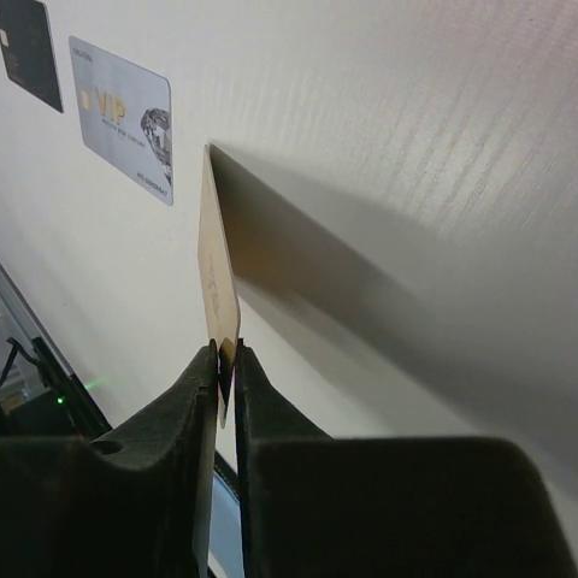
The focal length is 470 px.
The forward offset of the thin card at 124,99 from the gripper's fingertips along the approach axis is 0.117 m.
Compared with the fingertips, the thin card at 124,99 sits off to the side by 0.047 m left.
